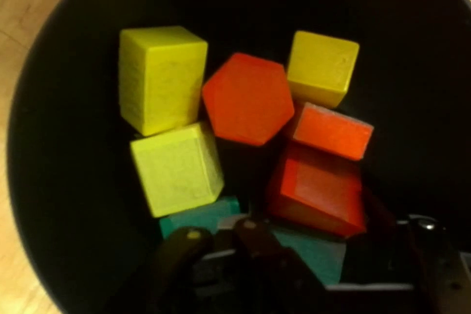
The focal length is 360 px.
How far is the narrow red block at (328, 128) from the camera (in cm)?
15.3
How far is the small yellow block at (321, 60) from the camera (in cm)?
14.3
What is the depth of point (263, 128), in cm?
14.4
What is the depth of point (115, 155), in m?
0.157
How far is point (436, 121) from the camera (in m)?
0.145
